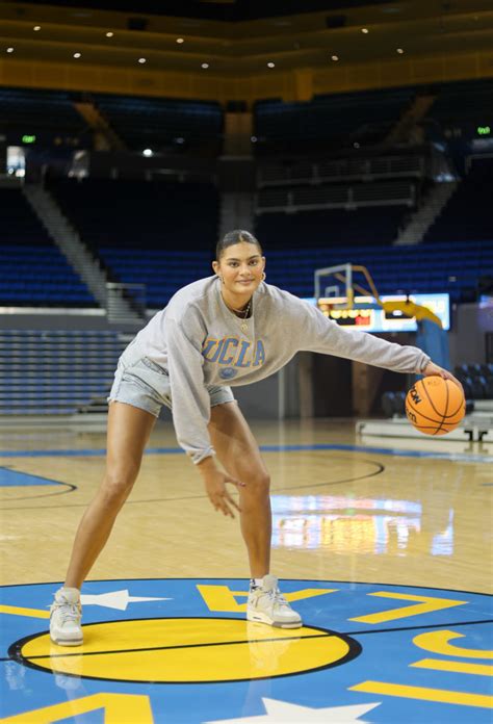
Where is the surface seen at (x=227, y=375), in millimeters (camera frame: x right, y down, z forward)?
(-75, 51, 3863)

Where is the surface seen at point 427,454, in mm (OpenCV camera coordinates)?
(2376, 1205, 13008)

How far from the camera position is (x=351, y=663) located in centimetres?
330

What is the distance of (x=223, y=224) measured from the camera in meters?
27.0

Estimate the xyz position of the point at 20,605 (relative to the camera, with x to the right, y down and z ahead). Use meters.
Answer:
(-0.96, 1.04, 4.23)

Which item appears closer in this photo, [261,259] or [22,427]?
[261,259]

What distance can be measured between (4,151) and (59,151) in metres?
1.40

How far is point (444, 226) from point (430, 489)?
17.3 m

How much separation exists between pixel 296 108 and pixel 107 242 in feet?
20.6

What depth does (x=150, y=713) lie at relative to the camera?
2805mm

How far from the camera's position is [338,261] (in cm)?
2497

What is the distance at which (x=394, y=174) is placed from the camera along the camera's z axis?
25.4 m

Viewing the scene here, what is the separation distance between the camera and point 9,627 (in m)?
3.84

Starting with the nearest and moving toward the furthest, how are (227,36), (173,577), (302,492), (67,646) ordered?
(67,646), (173,577), (302,492), (227,36)

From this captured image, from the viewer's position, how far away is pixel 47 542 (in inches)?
234

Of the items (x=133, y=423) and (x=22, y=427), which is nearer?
(x=133, y=423)

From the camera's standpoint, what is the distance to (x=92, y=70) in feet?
85.8

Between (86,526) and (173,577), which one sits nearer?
(86,526)

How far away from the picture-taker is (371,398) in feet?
85.5

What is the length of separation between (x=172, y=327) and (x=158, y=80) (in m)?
24.3

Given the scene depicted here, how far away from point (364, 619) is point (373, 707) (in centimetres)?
111

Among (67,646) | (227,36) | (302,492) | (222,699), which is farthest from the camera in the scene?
(227,36)

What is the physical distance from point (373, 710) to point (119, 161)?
957 inches
